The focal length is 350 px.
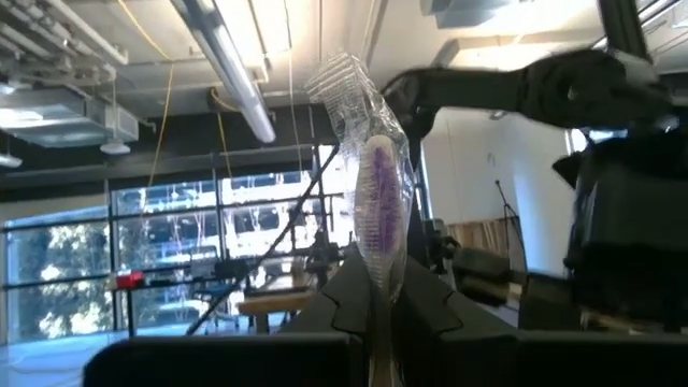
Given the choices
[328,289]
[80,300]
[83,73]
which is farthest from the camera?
[80,300]

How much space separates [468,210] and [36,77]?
452.9cm

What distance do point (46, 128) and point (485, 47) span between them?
15.333 ft

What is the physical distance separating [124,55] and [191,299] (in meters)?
2.493

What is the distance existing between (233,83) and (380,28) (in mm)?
1466

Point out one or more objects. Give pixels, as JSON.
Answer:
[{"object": "wrapped toothbrush", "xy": [378, 194]}]

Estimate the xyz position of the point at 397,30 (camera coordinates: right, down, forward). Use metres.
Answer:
(0.482, -1.572, 3.276)

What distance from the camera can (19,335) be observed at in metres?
3.727

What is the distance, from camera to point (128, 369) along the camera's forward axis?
0.035 m

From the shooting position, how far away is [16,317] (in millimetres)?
3758

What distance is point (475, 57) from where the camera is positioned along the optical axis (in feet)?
11.513

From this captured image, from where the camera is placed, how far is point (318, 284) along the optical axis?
5.745 feet

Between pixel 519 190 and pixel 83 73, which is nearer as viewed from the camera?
pixel 83 73

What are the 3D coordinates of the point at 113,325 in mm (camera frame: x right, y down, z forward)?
(-2532, 1396, 3743)

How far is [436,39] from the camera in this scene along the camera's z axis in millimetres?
3471

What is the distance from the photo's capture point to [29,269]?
385.6 cm

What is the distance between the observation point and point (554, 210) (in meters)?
3.662

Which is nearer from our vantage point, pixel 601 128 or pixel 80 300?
pixel 601 128
